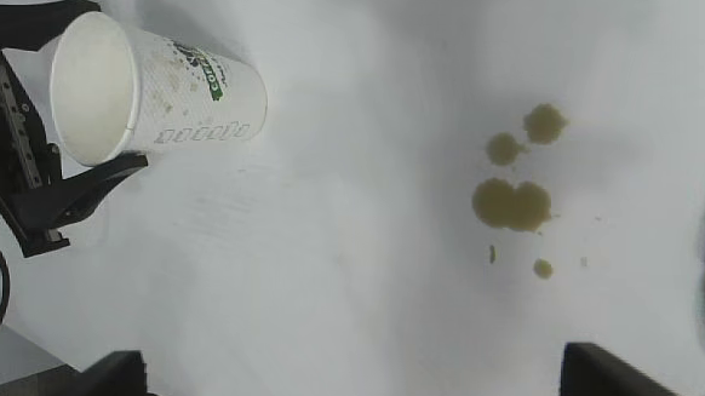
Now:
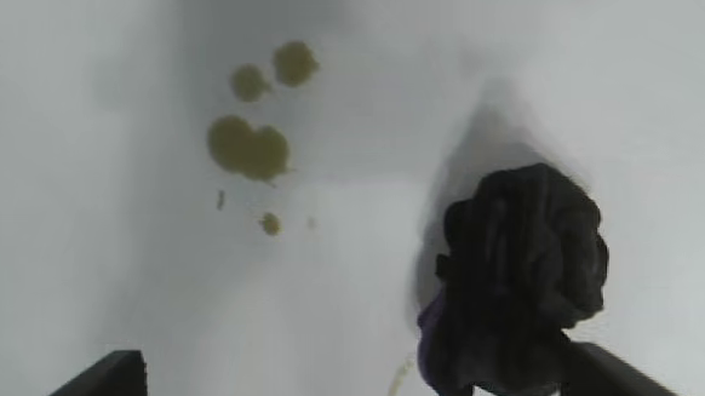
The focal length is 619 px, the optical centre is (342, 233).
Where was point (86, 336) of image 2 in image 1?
[386, 392]
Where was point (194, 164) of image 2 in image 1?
[463, 227]
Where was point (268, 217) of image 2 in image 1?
[539, 263]
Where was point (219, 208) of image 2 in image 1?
[492, 263]
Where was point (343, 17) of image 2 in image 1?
[585, 74]
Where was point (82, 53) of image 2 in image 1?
[361, 156]
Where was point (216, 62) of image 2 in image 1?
[472, 138]
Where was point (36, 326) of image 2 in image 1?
[344, 388]
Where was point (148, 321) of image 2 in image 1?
[439, 373]
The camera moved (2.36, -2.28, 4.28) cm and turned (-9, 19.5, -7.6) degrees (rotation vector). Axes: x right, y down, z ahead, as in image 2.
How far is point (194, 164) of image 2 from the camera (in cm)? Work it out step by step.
In image 1: (463, 227)
Lens distortion: small
With the camera's turn undone = (463, 227) rotated by (9, -19.5, 7.6) degrees = (257, 131)
Disparity in x = 257 − 194 = 63 px
Pixels from centre = 257 − 342 = -85 px
Depth = (focal length × move right − pixels from centre × move ahead) ÷ disparity = (619 × 2.36 − (-85) × 4.28) ÷ 63 = (1460.84 − (-363.8)) ÷ 63 = 1824.64 ÷ 63 = 29.0 cm
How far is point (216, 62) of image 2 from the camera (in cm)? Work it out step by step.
In image 1: (472, 138)
Lens distortion: small
With the camera's turn undone = (472, 138) rotated by (9, -19.5, 7.6) degrees = (278, 41)
Disparity in x = 278 − 216 = 62 px
Pixels from centre = 278 − 342 = -64 px
Depth = (focal length × move right − pixels from centre × move ahead) ÷ disparity = (619 × 2.36 − (-64) × 4.28) ÷ 62 = (1460.84 − (-273.92)) ÷ 62 = 1734.76 ÷ 62 = 28.0 cm
